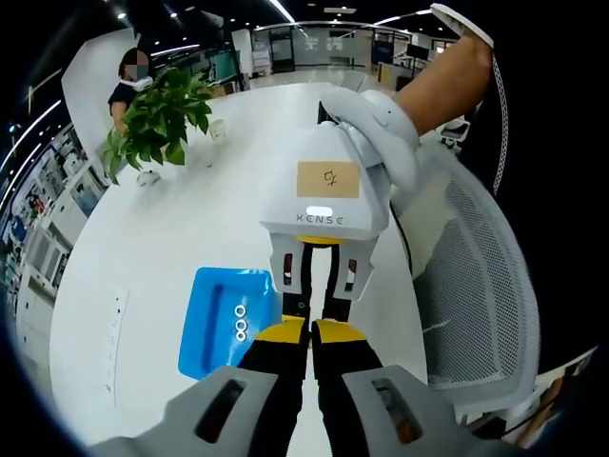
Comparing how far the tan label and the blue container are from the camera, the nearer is the tan label.
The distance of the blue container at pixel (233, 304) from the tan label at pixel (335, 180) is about 28 centimetres.
